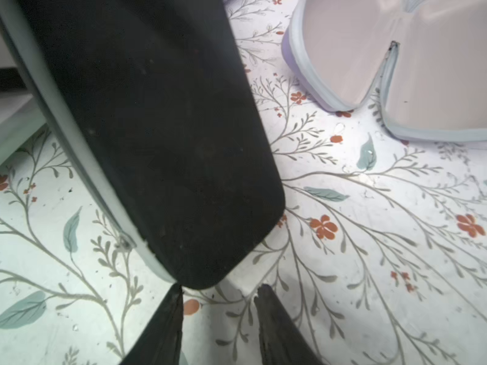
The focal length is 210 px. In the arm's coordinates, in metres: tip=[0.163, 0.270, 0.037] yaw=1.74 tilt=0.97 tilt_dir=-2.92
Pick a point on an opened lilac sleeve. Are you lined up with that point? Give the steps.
Opened lilac sleeve: pixel (342, 57)
Where the gripper would land, going straight down: (225, 297)
Gap right in the image ~ 0.103 m
Gap up in the image ~ 0.171 m
Image right, in the arm's axes = (cos(yaw), sin(yaw)) = (cos(1.74), sin(1.74)) = (-0.168, 0.986)
Image up, in the arm's axes = (-sin(yaw), cos(yaw)) = (-0.986, -0.168)
Move = gap right * image right + gap up * image up = 0.103 * (-0.168, 0.986) + 0.171 * (-0.986, -0.168) = (-0.186, 0.073) m
Goal = tip + move = (0.163, 0.270) + (-0.186, 0.073) = (-0.023, 0.343) m
Length of the move = sqrt((-0.186)**2 + 0.073**2) = 0.200 m
Lined up (within 0.02 m)? 0.200 >= 0.02, so no
